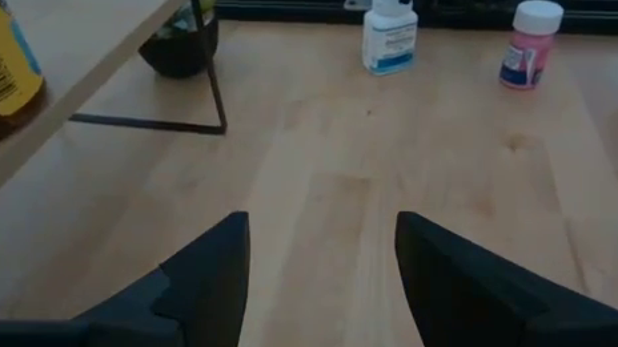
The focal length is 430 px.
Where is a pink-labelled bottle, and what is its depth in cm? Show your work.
Location: (537, 21)
Endpoints: (514, 88), (544, 0)
Apparent size = sqrt((544 - 514)^2 + (88 - 0)^2) = 93 px
Real size: about 8.4 cm
Distance = focal length * real size / apparent size = 430 * 8.4 / 93 = 38.8 cm
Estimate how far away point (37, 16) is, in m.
0.290
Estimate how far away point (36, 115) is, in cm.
19.9
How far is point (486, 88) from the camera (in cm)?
43.8
